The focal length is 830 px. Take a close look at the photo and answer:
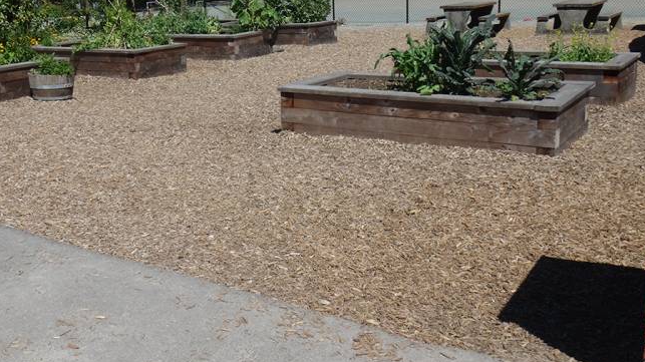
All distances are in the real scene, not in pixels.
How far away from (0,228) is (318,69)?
828cm

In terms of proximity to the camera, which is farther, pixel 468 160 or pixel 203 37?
pixel 203 37

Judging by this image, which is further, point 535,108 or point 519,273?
point 535,108

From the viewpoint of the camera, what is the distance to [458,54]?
800 cm

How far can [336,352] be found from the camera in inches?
159

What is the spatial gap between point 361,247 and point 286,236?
1.79 feet

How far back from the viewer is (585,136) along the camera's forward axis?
811cm

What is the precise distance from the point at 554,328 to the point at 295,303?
1341 millimetres

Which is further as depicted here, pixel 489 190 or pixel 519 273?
pixel 489 190

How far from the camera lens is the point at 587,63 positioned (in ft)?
31.5

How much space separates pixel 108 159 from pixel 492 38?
4.06 metres

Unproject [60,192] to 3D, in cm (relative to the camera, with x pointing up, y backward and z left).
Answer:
(-9, -682, 218)

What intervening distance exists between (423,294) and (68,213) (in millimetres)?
2968

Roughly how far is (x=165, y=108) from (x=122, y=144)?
217 cm

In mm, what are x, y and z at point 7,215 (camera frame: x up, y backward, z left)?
(-264, -6245, 2413)

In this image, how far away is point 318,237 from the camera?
5612 mm

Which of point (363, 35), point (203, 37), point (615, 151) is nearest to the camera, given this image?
point (615, 151)

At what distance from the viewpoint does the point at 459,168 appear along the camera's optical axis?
7.09 m

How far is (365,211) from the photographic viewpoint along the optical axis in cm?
613

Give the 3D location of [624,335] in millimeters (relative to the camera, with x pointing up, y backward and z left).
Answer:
(-743, -4168, -1450)

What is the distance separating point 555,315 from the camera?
441cm

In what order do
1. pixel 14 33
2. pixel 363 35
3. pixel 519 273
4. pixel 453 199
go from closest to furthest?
1. pixel 519 273
2. pixel 453 199
3. pixel 14 33
4. pixel 363 35

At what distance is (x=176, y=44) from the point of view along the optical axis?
13.8 meters
